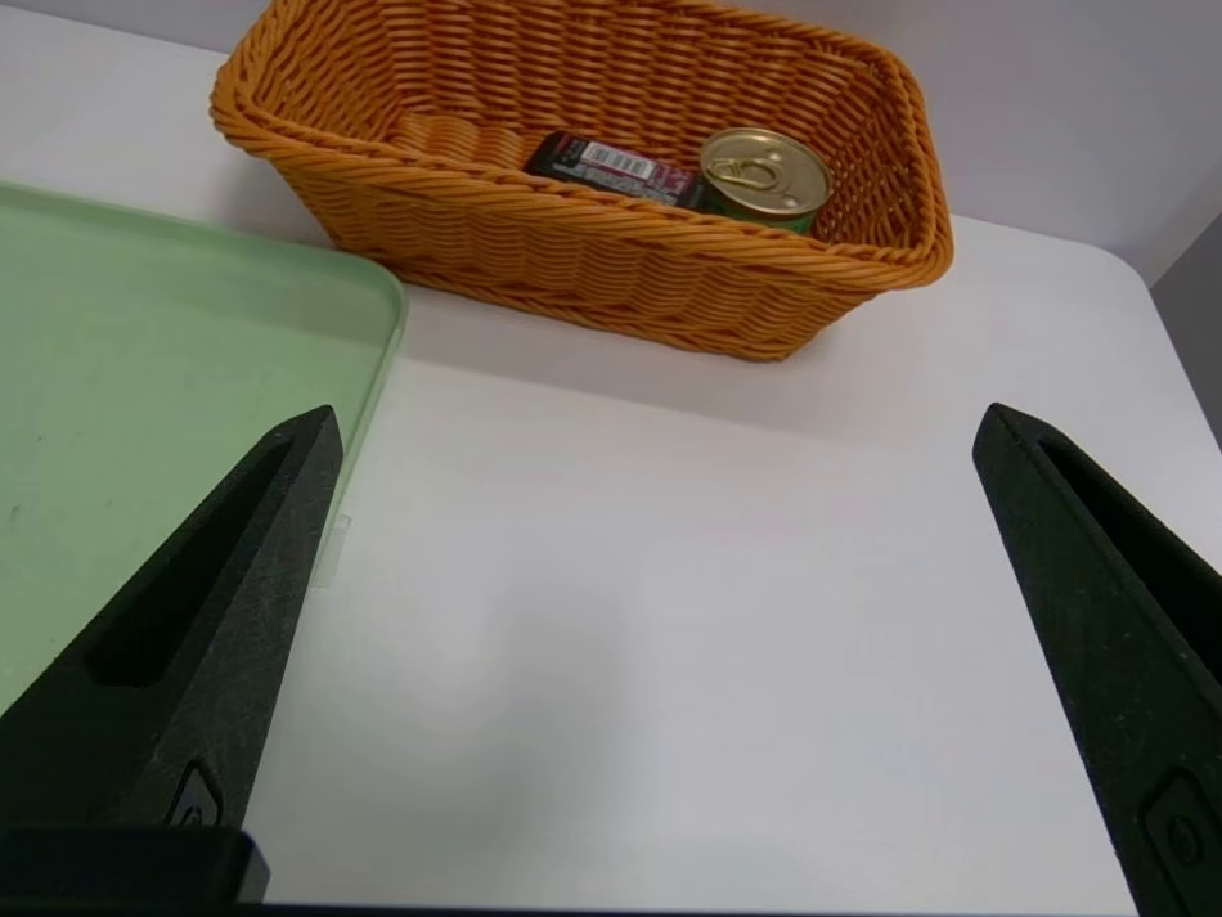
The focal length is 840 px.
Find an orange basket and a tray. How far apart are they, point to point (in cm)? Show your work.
Orange basket: pixel (396, 98), depth ≈ 44.4 cm
Tray: pixel (58, 364), depth ≈ 32.8 cm
Gap in the image plane ≈ 19.0 cm
Depth gap = 44.4 − 32.8 = 11.6 cm
Straight-line distance = √(gap in the image plane² + depth gap²) = √(19.0² + 11.6²) = 22.3 cm
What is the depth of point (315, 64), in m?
0.37
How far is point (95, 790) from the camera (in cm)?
6.4
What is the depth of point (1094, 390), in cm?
42.7
